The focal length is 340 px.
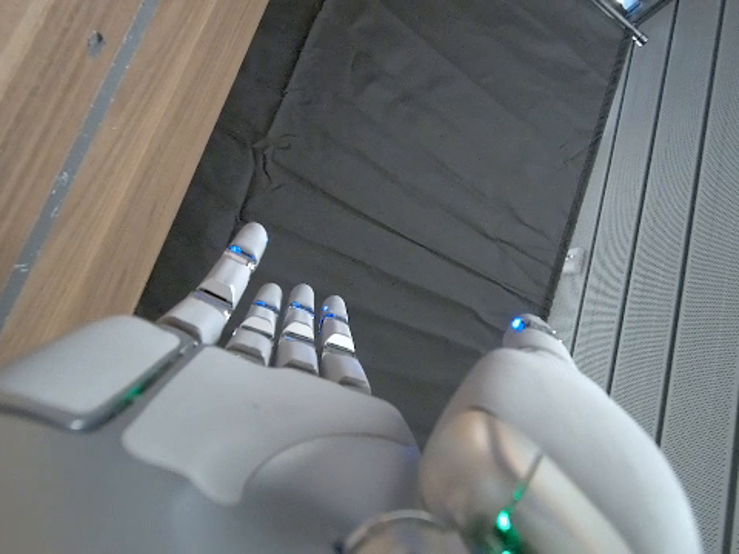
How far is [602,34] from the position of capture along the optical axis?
0.944m

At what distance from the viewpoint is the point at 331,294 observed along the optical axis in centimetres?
68.9

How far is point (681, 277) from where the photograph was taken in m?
1.353

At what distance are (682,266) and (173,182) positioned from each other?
1.751 m

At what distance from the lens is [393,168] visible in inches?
29.82

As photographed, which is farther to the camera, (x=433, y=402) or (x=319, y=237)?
(x=433, y=402)

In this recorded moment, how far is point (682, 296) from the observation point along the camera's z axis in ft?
4.348

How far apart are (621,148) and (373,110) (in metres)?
1.737

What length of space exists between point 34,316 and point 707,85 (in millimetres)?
2315

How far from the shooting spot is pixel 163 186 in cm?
41.1

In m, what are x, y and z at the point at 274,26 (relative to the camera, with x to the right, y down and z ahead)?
(-0.179, -0.434, 0.649)

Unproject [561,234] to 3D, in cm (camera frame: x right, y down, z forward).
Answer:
(50.9, -10.4, 92.0)

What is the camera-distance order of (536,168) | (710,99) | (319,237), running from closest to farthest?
1. (319,237)
2. (536,168)
3. (710,99)

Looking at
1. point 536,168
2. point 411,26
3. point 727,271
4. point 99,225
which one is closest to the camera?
point 99,225

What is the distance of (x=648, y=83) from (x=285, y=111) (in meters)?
2.089

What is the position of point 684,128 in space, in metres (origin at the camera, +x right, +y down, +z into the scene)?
(1.407, -0.614, 1.565)

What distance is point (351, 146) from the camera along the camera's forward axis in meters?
0.718

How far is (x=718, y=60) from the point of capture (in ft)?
5.072

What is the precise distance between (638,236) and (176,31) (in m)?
1.881

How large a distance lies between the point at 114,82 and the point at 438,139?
26.09 inches

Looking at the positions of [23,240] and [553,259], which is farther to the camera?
[553,259]

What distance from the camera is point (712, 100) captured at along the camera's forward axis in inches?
59.27
